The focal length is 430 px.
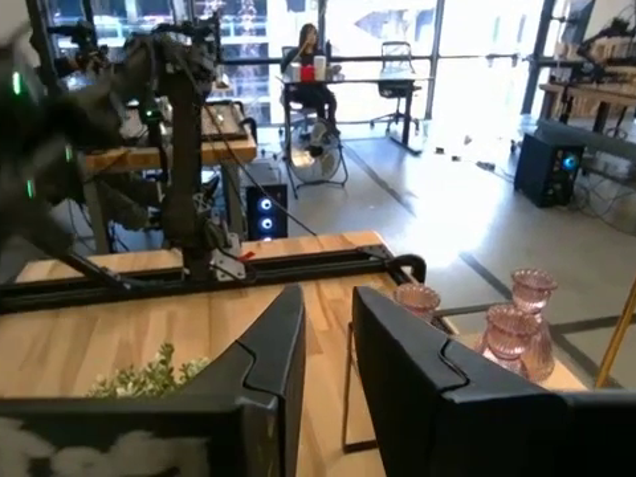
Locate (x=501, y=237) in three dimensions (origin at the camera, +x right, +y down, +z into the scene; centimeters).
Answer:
(119.3, -0.6, 285.2)

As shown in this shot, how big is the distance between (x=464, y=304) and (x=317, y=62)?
2.87 m

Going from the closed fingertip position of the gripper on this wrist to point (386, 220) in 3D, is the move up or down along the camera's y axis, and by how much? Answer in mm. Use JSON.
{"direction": "up", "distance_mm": 146}

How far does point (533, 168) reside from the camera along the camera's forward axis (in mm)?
3343

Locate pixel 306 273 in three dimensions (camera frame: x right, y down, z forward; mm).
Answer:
(-23, 66, 824)

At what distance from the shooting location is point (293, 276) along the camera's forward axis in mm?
817

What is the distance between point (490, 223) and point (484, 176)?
1009 millimetres

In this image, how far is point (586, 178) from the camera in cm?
328.8

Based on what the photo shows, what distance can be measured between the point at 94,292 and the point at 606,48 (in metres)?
4.01

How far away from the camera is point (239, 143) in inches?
68.70

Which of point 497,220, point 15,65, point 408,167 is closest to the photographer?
point 15,65

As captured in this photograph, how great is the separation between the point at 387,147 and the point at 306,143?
1.39 metres

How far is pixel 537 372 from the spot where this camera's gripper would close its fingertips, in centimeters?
37.5

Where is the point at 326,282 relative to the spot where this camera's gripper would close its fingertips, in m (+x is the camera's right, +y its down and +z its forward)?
(0.010, 0.066, 0.707)

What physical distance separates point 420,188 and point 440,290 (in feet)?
5.01

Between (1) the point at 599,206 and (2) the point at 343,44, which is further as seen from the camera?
(2) the point at 343,44

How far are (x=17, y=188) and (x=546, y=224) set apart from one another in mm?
3246

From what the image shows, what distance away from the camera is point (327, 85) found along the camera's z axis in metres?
4.20

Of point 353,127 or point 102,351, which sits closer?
point 102,351

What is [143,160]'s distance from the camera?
1.64 m

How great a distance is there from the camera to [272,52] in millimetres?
4354

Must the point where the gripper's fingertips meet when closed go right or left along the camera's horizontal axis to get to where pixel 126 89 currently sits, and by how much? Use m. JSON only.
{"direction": "left", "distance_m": 0.246}

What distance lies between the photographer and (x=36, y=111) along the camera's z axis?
1.295ft

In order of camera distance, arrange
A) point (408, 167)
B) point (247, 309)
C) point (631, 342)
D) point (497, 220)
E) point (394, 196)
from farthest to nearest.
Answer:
point (408, 167), point (394, 196), point (497, 220), point (631, 342), point (247, 309)

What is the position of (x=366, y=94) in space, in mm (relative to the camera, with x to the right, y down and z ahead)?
(547, -1649, 4919)

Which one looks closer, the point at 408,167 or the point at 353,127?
the point at 408,167

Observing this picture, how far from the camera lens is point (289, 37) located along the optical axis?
4.36m
